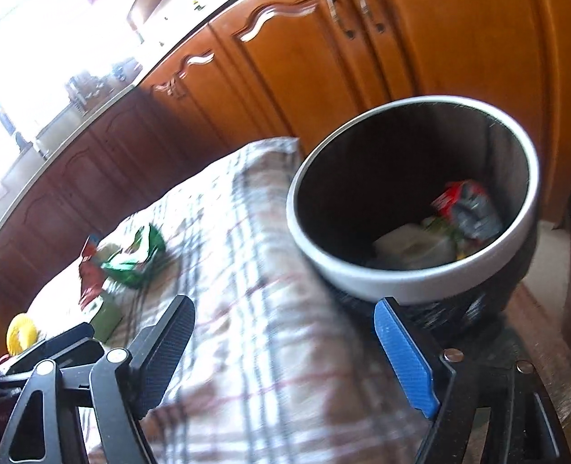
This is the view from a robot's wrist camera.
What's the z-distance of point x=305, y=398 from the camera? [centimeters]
Approximately 12.5 cm.
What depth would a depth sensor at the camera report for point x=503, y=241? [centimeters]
The depth is 11.2 cm.
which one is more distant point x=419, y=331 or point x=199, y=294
Point x=199, y=294 is deeper.
